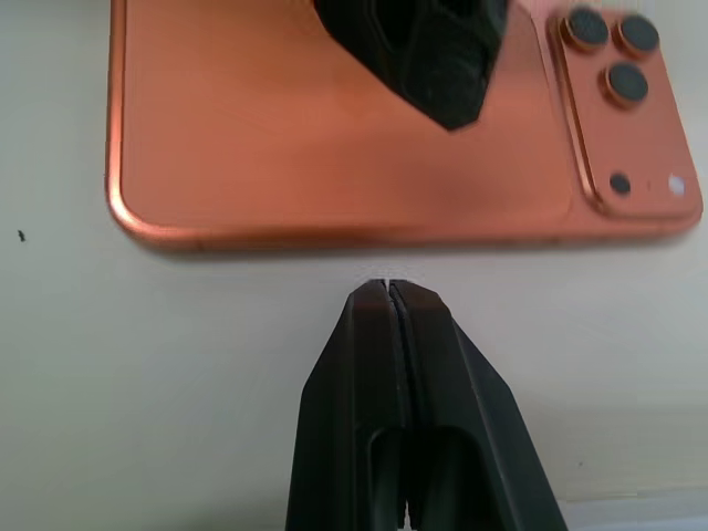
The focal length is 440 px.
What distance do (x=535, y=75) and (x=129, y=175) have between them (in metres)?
0.11

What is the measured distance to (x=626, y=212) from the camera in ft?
0.39

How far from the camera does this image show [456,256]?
108mm

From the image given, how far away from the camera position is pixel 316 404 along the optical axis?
0.205ft

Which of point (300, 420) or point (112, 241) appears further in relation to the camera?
point (112, 241)

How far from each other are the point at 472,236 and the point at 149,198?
0.07 m

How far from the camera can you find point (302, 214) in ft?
0.33

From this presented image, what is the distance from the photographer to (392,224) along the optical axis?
0.10 m

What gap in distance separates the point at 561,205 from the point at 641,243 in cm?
2.9

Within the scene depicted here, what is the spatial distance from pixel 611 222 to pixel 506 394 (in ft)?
0.26

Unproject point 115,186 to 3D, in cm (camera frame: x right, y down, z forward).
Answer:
(-5.1, -1.7, 9.4)

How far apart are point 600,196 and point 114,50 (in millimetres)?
130

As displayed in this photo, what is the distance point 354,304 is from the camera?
77 millimetres

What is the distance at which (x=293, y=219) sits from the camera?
0.325 feet

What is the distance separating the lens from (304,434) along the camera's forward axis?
6.0 cm

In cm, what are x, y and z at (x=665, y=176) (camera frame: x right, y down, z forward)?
(9.1, -2.6, 12.4)

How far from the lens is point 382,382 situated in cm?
6.1

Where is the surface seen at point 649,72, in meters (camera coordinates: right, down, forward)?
(0.092, -0.059, 0.132)

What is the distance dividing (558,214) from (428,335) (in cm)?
7.0

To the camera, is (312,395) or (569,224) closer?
(312,395)

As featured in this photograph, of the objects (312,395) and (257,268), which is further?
(257,268)
